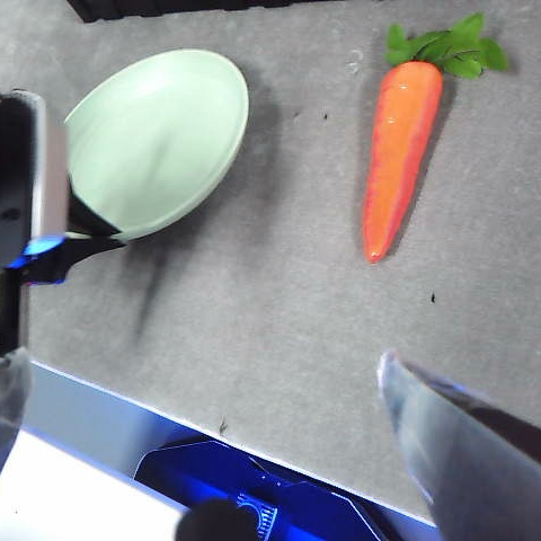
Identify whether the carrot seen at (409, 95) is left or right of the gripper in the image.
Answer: right
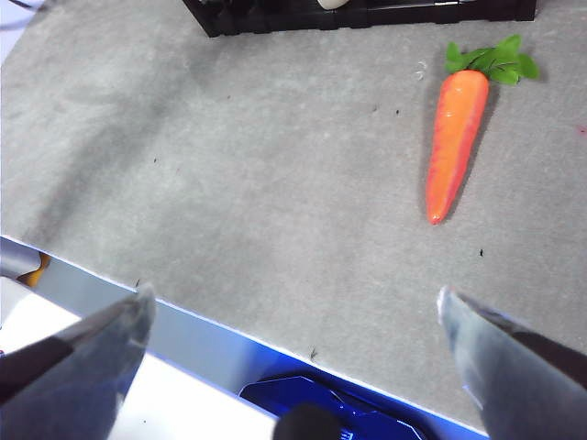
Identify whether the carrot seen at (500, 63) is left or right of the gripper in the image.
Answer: right
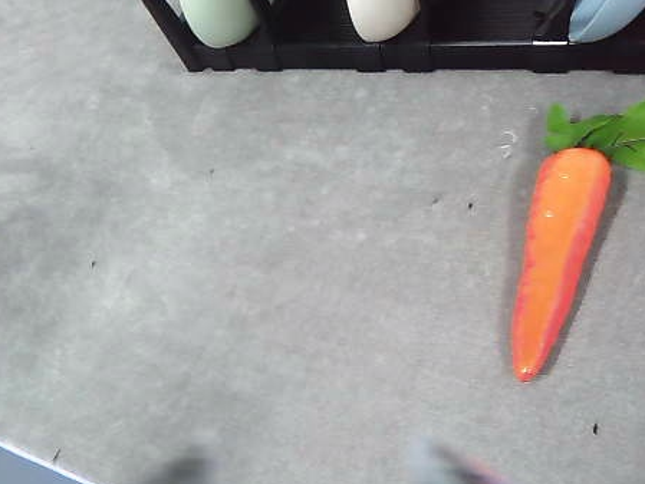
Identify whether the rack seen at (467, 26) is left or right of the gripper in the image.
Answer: right
